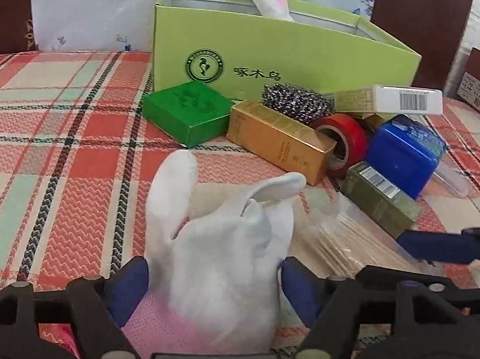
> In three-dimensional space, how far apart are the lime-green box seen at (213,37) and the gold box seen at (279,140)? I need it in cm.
11.5 centimetres
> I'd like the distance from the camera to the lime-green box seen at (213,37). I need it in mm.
271 millimetres
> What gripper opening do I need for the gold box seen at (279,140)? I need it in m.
0.036 metres
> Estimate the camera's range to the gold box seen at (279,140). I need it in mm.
235 millimetres
